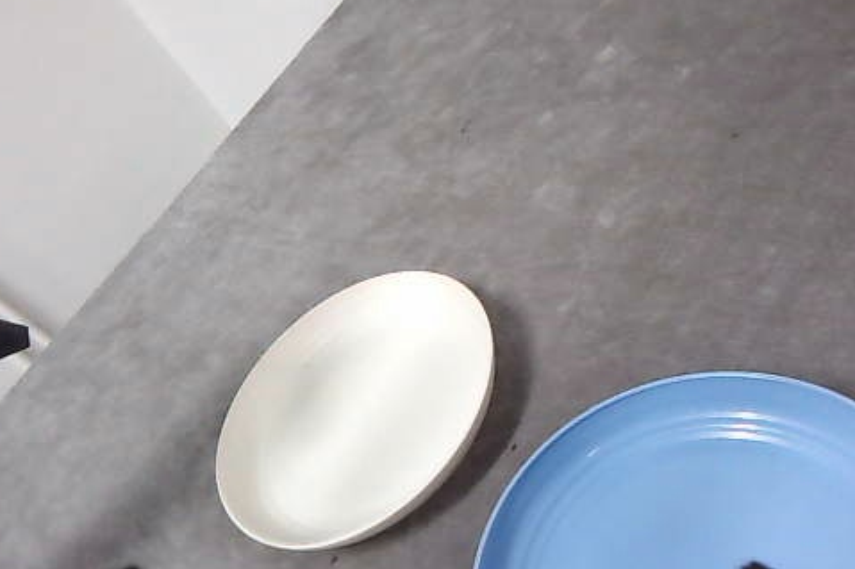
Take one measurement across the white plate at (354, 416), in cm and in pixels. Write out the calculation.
Real size ≈ 19.8 cm
Edges: (242, 528), (474, 296)
Size in the image = sqrt((474 - 242)^2 + (528 - 296)^2) = 328 px
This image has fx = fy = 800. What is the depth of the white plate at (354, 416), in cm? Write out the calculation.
Depth = focal length * real size / size in the image = 800 * 19.8 / 328 = 48.3 cm
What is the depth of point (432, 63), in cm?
73.7
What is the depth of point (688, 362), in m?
0.417
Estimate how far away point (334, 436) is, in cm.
51.8
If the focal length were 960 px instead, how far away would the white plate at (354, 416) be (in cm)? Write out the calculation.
Depth = focal length * real size / size in the image = 960 * 19.8 / 328 = 58.0 cm
